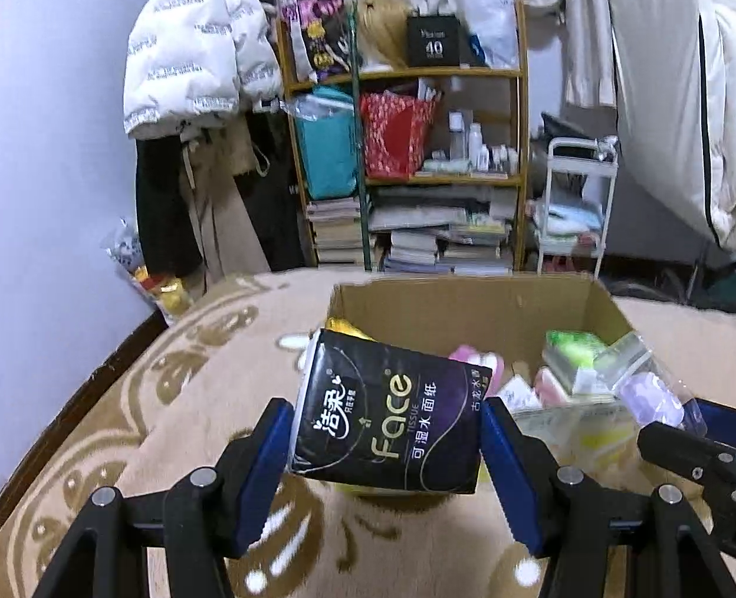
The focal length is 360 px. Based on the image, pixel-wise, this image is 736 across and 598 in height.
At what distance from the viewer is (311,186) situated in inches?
41.49

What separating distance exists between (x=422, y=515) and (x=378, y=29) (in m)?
1.098

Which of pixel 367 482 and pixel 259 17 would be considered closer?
pixel 367 482

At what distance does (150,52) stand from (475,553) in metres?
1.049

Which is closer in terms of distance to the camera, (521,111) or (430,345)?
(430,345)

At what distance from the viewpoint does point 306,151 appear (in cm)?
98.2

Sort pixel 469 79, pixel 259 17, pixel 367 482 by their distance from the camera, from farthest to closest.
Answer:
1. pixel 469 79
2. pixel 259 17
3. pixel 367 482

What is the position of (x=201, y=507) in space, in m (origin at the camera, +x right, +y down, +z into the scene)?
(-0.037, 0.044, 0.063)

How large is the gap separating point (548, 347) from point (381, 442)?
24.3cm

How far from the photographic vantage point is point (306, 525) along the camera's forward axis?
243 mm

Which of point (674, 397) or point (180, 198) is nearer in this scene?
point (674, 397)

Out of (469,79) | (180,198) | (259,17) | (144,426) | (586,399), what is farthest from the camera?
(469,79)

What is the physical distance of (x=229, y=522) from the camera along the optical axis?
0.064m

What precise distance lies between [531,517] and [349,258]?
1126 millimetres

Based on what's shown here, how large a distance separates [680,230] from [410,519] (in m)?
1.538

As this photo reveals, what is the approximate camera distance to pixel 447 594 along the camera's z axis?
0.186 meters

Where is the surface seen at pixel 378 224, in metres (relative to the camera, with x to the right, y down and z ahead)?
(0.032, -0.234, 1.137)

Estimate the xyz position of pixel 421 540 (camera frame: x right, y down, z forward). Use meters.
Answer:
(0.038, 0.180, 0.225)

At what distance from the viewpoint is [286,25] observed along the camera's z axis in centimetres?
81.2

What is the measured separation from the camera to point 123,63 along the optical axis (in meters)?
0.843

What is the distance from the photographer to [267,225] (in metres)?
1.193

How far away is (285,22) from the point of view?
2.647 ft

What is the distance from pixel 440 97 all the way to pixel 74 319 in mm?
1327
